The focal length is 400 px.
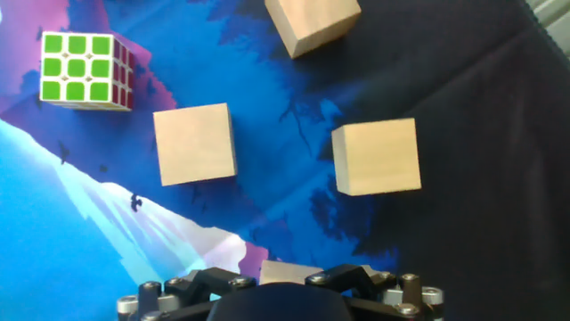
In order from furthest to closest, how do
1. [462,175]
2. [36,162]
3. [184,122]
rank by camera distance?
[462,175]
[36,162]
[184,122]

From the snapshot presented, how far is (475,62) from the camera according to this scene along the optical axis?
400 millimetres

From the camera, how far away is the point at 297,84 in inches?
15.18

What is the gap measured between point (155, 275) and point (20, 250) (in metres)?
0.122

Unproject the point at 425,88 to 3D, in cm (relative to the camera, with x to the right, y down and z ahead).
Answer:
(13.5, -6.7, 39.6)

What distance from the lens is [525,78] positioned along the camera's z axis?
404 millimetres

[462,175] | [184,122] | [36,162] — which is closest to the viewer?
[184,122]

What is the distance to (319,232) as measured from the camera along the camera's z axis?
1.263 ft

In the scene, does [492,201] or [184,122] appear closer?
[184,122]

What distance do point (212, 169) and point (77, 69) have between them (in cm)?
13.1

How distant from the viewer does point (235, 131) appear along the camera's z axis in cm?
38.1

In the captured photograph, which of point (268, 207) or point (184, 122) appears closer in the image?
point (184, 122)

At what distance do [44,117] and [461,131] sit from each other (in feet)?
1.292

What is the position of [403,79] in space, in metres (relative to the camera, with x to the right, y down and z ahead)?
(0.113, -0.075, 0.394)

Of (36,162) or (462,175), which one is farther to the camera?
(462,175)

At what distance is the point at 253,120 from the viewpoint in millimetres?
382

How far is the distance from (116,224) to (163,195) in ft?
0.161

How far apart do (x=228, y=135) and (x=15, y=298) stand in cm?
24.8

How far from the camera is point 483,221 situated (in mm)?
398

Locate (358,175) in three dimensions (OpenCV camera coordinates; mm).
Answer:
(58, 15, 332)

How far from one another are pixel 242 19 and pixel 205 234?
206mm

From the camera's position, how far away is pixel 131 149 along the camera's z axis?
372mm

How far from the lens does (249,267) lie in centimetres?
37.9
